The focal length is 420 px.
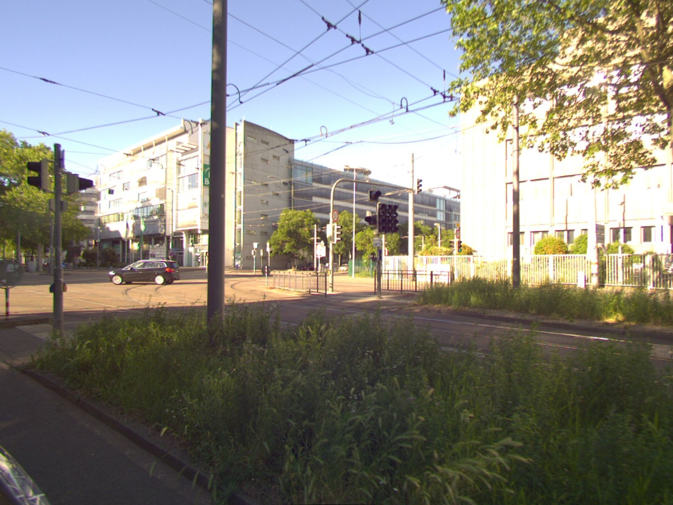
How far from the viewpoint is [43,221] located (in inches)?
2176

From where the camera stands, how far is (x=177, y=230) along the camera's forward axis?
253 ft

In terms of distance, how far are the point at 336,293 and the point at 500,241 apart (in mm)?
32503

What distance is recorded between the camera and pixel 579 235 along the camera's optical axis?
1606 inches

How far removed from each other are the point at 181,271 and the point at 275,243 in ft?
151

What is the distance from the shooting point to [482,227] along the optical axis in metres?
47.4

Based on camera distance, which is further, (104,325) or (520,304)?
(520,304)

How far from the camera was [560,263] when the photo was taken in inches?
1200

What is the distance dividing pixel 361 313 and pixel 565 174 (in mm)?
37776

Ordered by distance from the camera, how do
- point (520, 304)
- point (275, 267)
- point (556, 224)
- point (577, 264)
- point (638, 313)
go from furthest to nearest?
1. point (275, 267)
2. point (556, 224)
3. point (577, 264)
4. point (520, 304)
5. point (638, 313)

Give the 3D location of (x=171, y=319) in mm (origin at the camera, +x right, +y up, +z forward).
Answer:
(-4335, -1702, 11024)

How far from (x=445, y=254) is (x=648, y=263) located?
15.9 metres

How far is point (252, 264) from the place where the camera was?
239 ft

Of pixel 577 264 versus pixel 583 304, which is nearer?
pixel 583 304

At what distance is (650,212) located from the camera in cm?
3716

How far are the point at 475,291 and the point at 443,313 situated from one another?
68.7 inches

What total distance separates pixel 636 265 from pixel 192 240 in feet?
224

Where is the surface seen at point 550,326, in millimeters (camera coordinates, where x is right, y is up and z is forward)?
(4972, -1677, 9782)

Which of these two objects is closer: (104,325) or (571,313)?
(104,325)

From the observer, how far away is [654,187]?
3727 cm

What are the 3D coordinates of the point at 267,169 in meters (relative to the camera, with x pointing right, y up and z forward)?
(-12.63, 14.68, 76.43)

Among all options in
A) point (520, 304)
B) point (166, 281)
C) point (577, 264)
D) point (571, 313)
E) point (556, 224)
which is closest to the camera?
point (571, 313)

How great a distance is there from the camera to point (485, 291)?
13.0 meters
